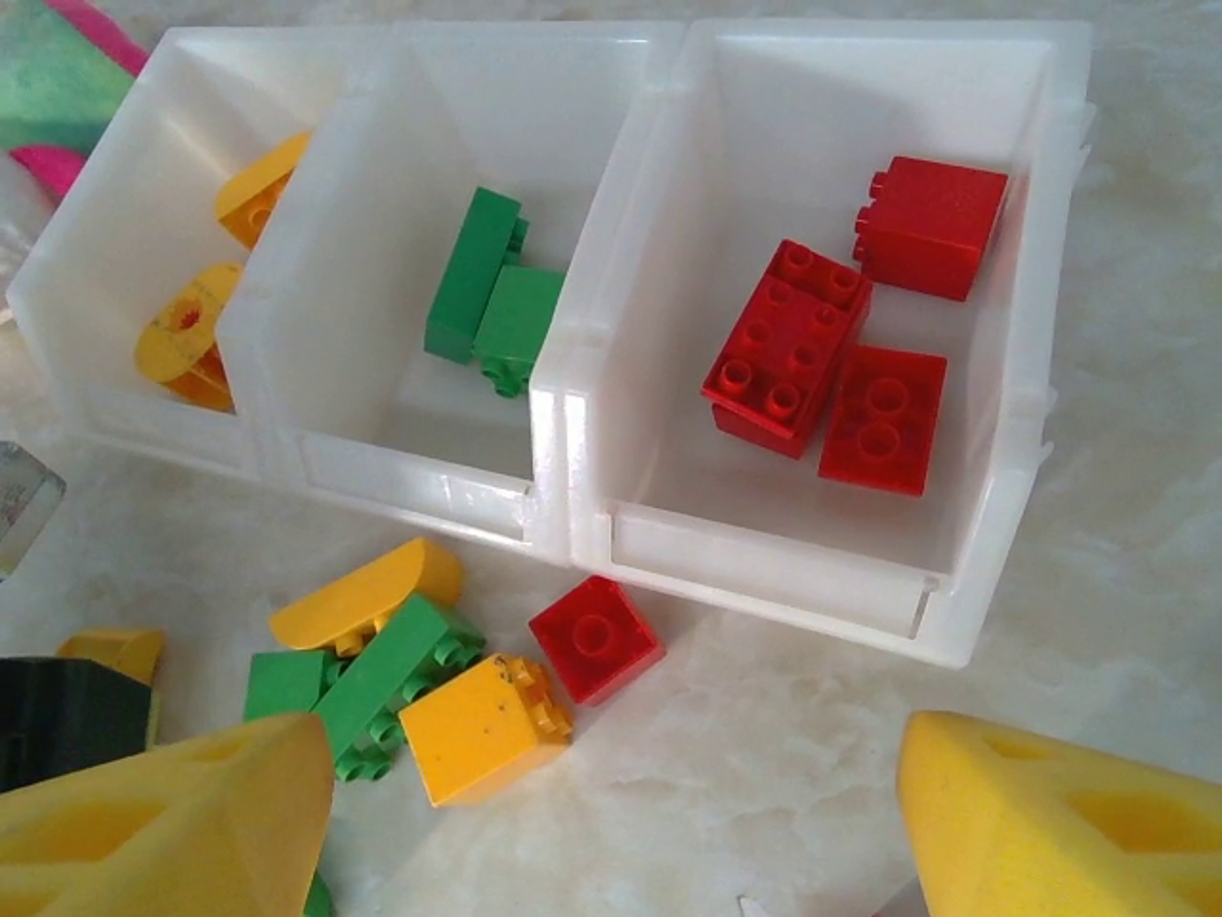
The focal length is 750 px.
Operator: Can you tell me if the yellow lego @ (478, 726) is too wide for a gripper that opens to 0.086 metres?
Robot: Nope
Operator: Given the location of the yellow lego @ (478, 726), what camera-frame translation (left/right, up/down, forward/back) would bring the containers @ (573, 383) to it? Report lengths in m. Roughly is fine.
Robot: Left 0.03 metres, down 0.10 metres and forward 0.02 metres
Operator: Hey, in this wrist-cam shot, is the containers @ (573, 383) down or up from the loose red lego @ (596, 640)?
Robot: Up
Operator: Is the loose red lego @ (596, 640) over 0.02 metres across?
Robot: Yep
